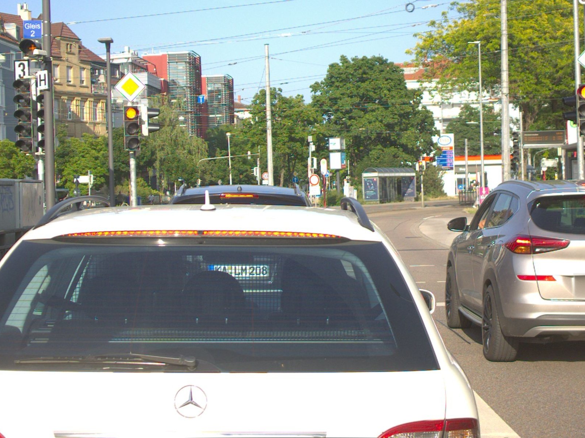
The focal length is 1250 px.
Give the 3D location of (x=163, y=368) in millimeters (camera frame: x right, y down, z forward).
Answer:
(-341, 394, 3314)

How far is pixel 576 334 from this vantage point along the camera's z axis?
34.2ft

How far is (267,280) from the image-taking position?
355 centimetres

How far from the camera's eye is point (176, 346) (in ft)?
12.0

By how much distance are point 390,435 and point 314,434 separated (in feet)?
0.66

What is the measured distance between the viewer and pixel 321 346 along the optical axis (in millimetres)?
3918

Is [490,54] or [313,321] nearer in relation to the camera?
[313,321]

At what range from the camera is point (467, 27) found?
69.2 m

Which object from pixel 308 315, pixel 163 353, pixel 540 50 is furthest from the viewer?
pixel 540 50

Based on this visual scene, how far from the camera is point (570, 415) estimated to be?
28.7 ft

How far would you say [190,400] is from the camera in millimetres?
3323

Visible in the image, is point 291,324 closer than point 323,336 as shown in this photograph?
Yes

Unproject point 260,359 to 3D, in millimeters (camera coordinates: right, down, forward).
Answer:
(-88, 383, 3426)

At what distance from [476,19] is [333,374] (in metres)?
66.6

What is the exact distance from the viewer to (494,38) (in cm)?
6792

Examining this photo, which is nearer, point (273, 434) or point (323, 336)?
point (273, 434)

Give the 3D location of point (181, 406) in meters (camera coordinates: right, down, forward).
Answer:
(-0.30, 0.50, 3.33)

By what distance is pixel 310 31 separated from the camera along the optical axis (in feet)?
191

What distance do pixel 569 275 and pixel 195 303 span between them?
7.57m

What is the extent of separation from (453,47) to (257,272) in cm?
6975

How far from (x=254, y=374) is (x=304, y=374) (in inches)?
5.3

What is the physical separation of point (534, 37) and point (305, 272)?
65396 mm

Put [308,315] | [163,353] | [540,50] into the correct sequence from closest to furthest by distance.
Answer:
[163,353] → [308,315] → [540,50]
